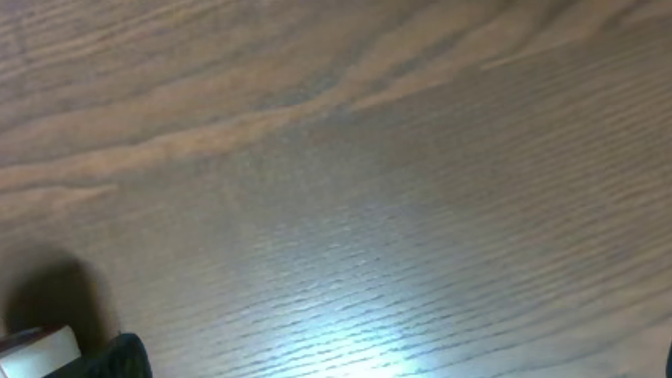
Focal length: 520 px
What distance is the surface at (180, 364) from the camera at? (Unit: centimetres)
31.1 centimetres.

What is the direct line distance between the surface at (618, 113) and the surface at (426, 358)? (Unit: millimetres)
168 millimetres.

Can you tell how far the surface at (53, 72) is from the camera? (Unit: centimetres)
31.2 centimetres.

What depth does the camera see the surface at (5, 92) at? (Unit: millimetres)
319 millimetres.

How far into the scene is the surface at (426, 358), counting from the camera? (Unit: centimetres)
28.3 centimetres.

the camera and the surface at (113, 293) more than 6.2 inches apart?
Yes.

